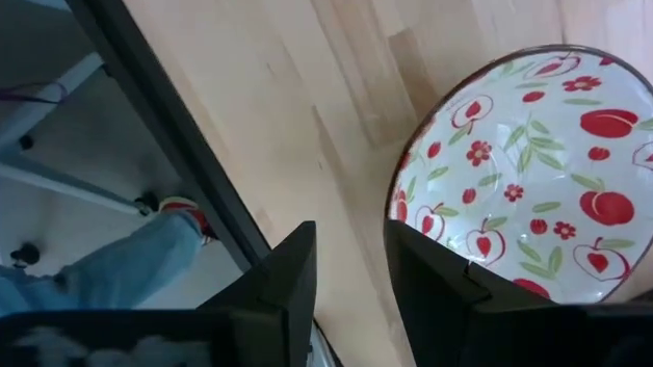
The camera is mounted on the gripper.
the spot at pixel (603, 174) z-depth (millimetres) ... 160
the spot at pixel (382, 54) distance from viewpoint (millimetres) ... 160
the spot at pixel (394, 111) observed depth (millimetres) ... 170
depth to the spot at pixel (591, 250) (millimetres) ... 162
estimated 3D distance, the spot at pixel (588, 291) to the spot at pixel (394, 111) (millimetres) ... 126
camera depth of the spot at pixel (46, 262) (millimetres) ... 979
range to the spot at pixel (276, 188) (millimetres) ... 175
